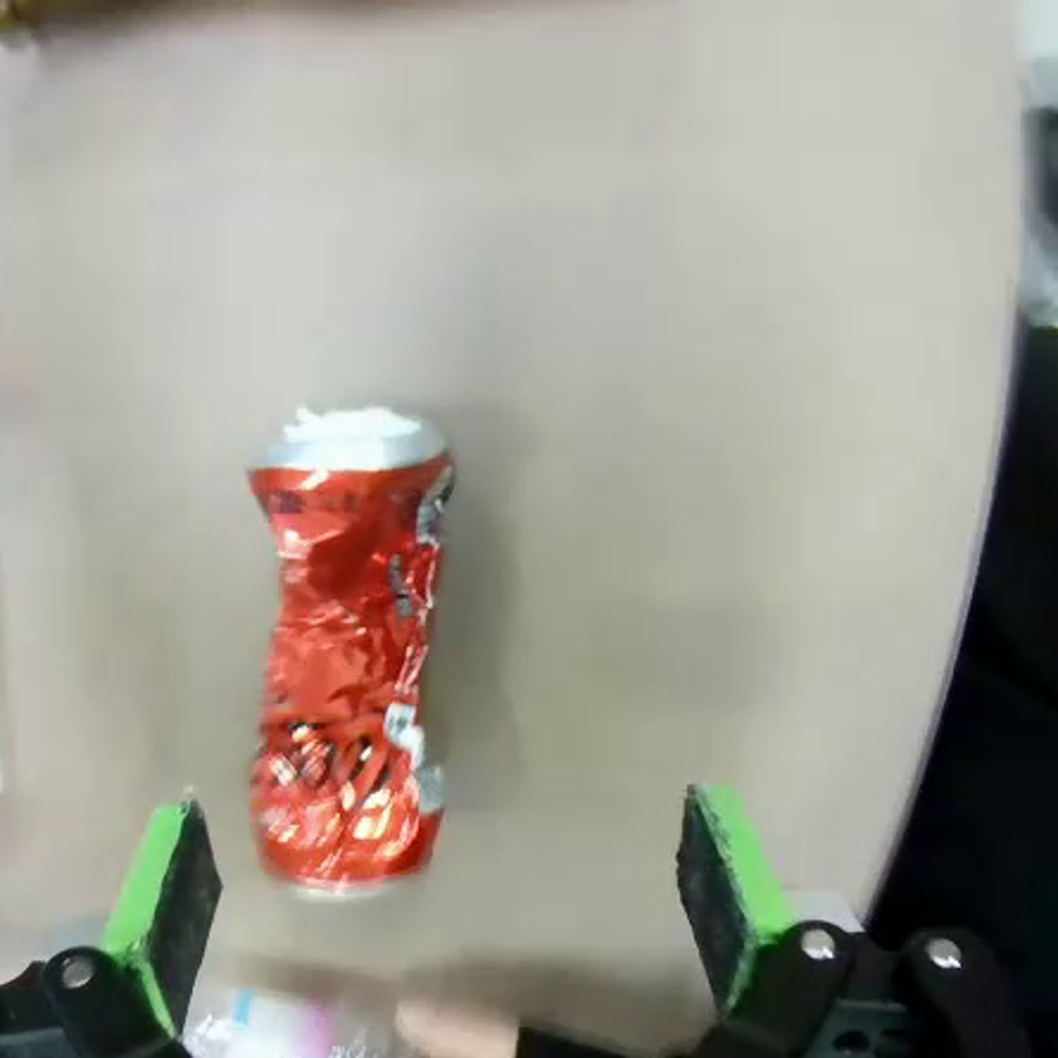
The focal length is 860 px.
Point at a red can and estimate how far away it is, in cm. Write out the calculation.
Position in the image: (345, 716)
Endpoints: (351, 410), (351, 890)
Size in the image = 890 - 410 = 480 px
Physical size: about 12.3 cm
Depth = focal length * physical size / size in the image = 860 * 12.3 / 480 = 22.0 cm
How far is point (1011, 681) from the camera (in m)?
0.258
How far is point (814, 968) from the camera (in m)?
0.096
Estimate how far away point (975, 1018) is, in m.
0.080
